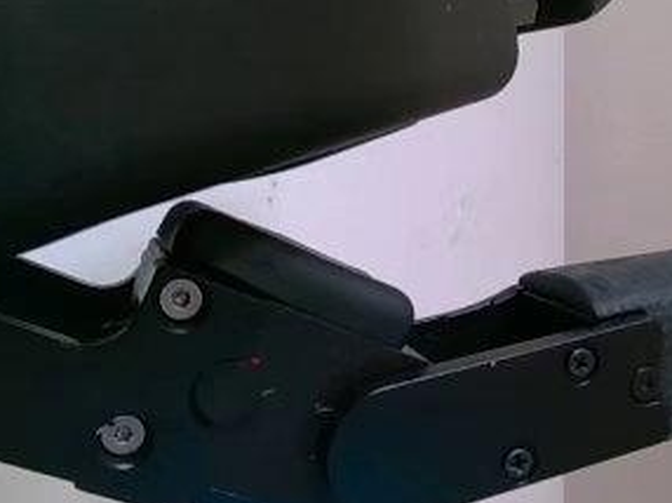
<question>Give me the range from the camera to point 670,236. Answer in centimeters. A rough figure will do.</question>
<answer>about 54 centimeters</answer>
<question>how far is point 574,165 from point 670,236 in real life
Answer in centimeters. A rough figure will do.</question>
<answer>about 7 centimeters</answer>
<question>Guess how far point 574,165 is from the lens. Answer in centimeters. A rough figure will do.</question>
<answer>about 56 centimeters</answer>
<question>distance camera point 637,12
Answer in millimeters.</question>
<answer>about 511 millimeters</answer>
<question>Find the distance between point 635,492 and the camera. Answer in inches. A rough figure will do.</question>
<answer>about 25 inches</answer>
